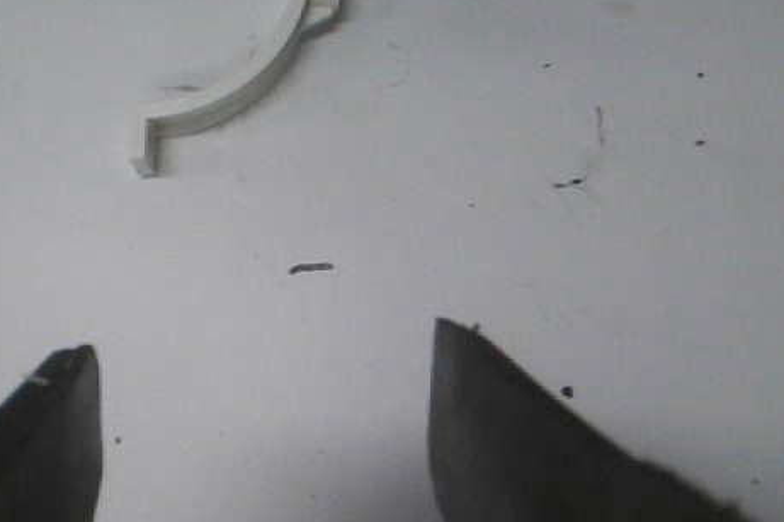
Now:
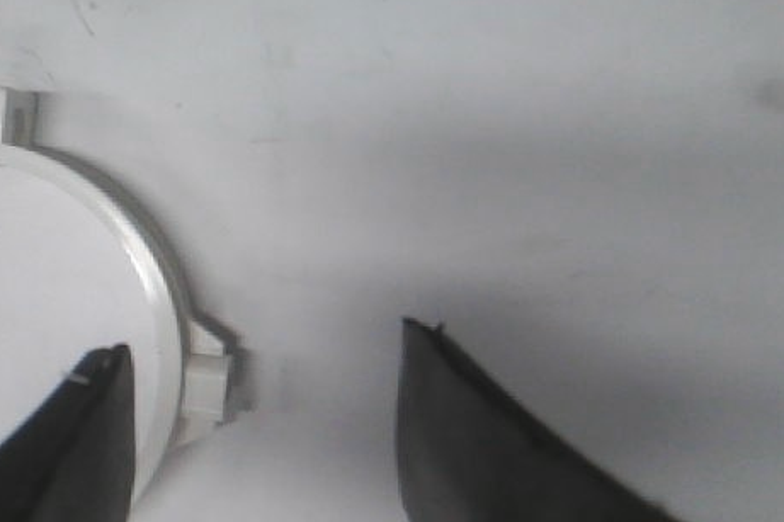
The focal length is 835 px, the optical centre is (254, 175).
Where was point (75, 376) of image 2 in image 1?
on the gripper
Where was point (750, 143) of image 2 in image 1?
out of view
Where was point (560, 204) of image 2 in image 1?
out of view
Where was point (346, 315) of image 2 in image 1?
out of view
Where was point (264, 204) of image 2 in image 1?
out of view
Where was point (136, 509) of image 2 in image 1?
out of view
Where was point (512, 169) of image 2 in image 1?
out of view
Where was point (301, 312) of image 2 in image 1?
out of view
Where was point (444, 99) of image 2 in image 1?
out of view
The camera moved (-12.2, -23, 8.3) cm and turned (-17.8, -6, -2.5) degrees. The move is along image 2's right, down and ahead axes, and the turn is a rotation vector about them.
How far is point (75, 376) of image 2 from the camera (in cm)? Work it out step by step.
In image 1: it moves with the camera, so can't triangulate
Depth: about 10.2 cm
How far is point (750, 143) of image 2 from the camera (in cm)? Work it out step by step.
In image 1: out of view, so can't triangulate
Depth: about 21.6 cm
